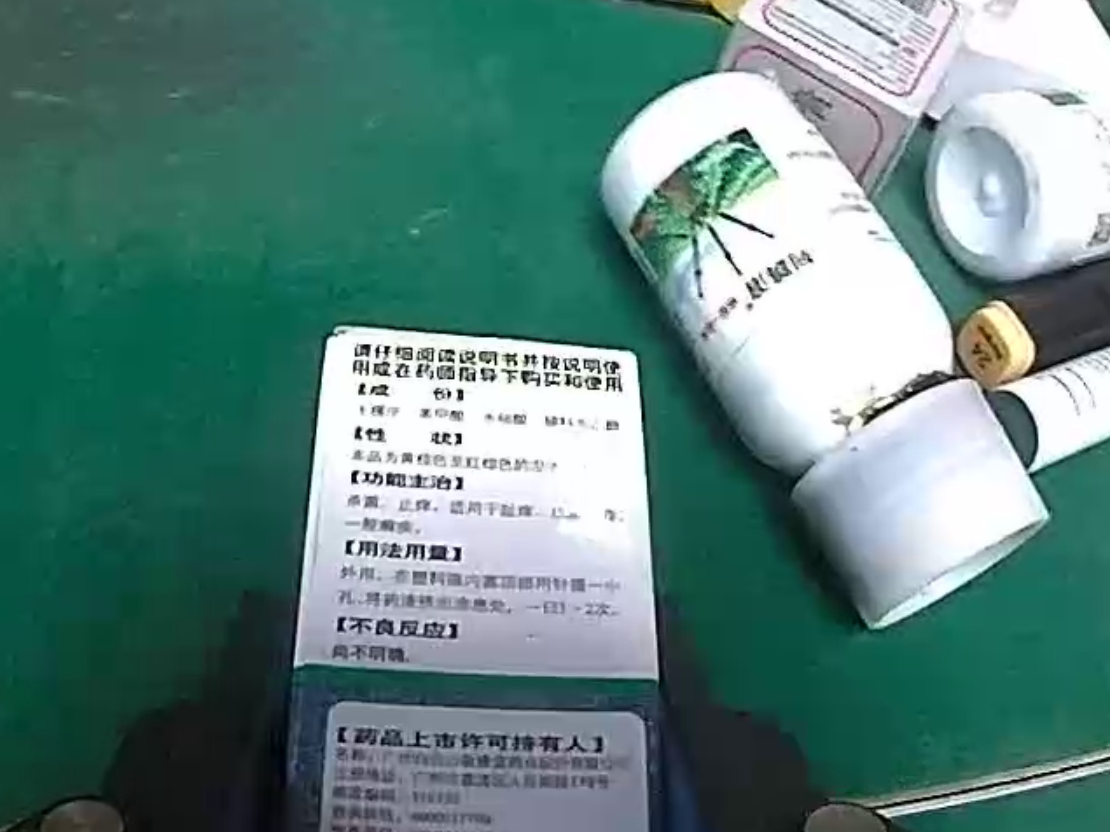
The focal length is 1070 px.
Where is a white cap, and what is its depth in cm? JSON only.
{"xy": [922, 518], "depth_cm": 12.4}
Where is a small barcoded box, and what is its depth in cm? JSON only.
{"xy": [850, 49], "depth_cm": 16.4}
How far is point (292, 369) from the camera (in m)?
0.15
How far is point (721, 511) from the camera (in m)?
0.15
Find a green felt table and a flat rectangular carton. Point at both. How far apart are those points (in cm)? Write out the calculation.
Green felt table: pixel (55, 186), depth ≈ 16.9 cm
Flat rectangular carton: pixel (476, 693), depth ≈ 9.0 cm
Gap across the image ≈ 8.9 cm
Depth gap = 16.9 - 9.0 = 7.9 cm
Straight-line distance = sqrt(gap across the image^2 + depth gap^2) = sqrt(8.9^2 + 7.9^2) = 11.9 cm
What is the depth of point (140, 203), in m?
0.17
